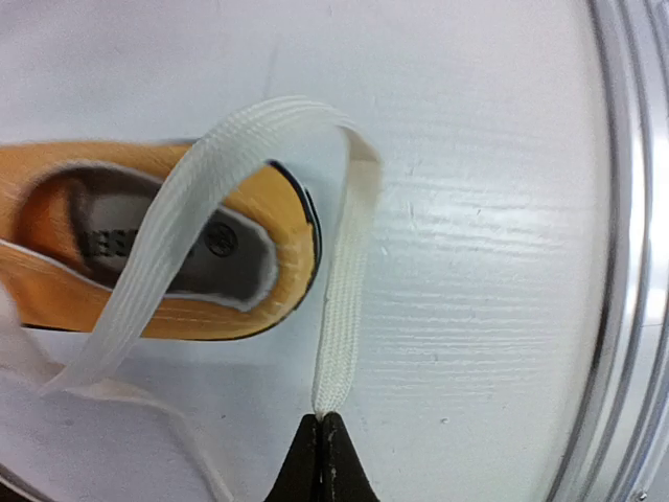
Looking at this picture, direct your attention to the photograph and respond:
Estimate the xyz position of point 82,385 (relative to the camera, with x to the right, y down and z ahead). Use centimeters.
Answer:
(-11.7, 6.8, 13.4)

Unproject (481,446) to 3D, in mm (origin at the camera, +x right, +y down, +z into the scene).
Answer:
(75, 97, 141)

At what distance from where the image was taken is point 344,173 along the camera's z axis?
13.4 centimetres

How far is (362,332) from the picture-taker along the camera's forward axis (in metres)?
0.137

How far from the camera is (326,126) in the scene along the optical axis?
0.133m

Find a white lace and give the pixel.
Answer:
(337,303)

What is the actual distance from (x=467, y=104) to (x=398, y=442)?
5.90 inches

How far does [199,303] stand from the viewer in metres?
0.095

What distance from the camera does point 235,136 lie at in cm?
13.0

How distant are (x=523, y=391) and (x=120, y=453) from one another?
199 millimetres

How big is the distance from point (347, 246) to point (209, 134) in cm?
6.8

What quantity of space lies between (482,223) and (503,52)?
8.1 cm

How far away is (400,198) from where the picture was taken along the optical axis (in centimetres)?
13.5

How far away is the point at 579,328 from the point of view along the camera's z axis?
0.458ft

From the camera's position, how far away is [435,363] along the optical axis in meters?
0.138
